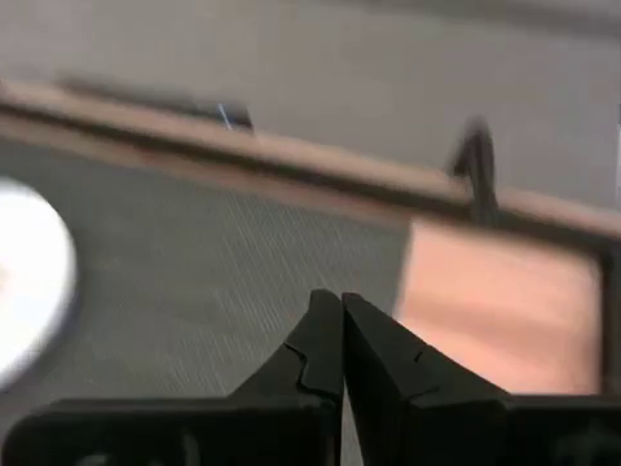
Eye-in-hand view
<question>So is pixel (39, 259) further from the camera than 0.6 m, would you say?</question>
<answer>No.</answer>
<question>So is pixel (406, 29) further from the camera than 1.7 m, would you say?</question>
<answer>No.</answer>
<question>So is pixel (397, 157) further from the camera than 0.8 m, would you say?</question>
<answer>No.</answer>
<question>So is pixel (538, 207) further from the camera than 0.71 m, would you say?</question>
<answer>No.</answer>
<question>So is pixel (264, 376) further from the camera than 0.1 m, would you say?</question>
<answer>No.</answer>
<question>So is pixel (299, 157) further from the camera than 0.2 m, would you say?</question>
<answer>Yes.</answer>
